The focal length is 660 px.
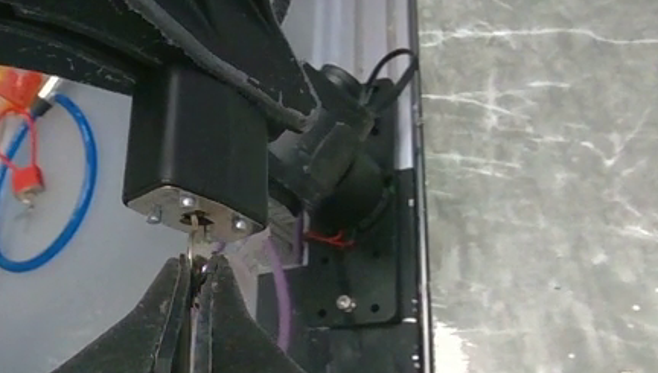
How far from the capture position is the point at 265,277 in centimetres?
51.8

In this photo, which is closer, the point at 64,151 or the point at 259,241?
the point at 259,241

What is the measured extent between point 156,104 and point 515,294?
343mm

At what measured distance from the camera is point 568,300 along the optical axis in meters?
0.421

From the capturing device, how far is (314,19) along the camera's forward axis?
626mm

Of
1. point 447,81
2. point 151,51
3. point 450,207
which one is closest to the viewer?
point 151,51

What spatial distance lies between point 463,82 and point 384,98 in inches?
2.35

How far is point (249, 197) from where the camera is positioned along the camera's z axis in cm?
14.5

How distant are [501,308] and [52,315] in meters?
0.421

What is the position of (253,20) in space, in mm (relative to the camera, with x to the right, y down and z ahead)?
(-20, -42, 168)

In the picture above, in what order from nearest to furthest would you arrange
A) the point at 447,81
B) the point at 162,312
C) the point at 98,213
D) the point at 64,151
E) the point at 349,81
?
1. the point at 162,312
2. the point at 349,81
3. the point at 447,81
4. the point at 98,213
5. the point at 64,151

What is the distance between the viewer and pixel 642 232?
0.419 meters

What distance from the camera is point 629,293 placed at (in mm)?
408

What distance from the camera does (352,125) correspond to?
401 mm

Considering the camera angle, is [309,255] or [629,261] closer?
[629,261]

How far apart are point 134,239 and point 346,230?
0.743ft

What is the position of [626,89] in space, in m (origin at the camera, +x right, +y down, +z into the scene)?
(0.190, -0.063, 0.462)

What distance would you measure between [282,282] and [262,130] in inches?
14.23

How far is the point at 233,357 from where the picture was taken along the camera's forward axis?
87 mm

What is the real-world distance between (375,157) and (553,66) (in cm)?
13.8

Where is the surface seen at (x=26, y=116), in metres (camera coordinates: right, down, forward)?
(-0.370, -0.086, 0.764)

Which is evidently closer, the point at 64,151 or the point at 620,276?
the point at 620,276

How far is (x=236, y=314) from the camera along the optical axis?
0.105m
